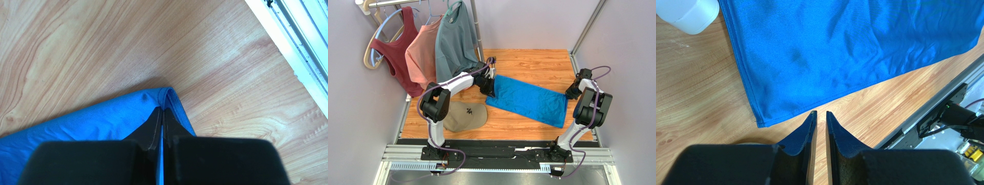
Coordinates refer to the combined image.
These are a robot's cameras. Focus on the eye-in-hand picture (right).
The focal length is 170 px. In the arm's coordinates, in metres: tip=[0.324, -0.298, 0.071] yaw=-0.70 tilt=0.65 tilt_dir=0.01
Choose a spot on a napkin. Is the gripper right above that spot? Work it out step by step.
Napkin: pixel (829, 50)
Spot straight below the gripper: (796, 90)
Offset right in the picture ~ 0.044 m
Offset up in the picture ~ 0.042 m
Picture right, in the arm's axes = (cos(yaw), sin(yaw)) = (cos(-0.70), sin(-0.70)) = (0.765, -0.644)
Picture up, in the arm's axes = (-sin(yaw), cos(yaw)) = (0.644, 0.765)
Move = offset right * picture right + offset up * picture up = 0.044 * (0.765, -0.644) + 0.042 * (0.644, 0.765) = (0.061, 0.004) m
Goal = tip + move = (0.324, -0.298) + (0.061, 0.004) = (0.385, -0.294) m
Length of the move = sqrt(0.061**2 + 0.004**2) = 0.061 m
Lined up (within 0.02 m)? 0.061 >= 0.02, so no
